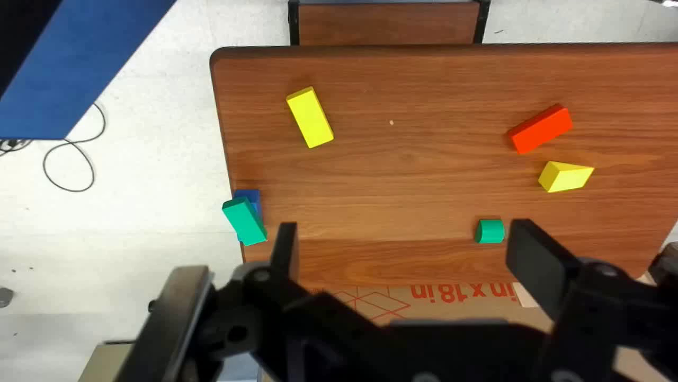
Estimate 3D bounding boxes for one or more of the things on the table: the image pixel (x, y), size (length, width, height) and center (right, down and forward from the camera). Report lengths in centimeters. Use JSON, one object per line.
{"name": "red rectangular block", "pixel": [555, 121], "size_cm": [6.0, 3.1, 1.5], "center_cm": [22.4, -7.0, 43.5]}
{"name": "yellow rectangular block", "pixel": [555, 176], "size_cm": [4.8, 3.1, 2.5], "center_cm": [26.9, -1.9, 46.7]}

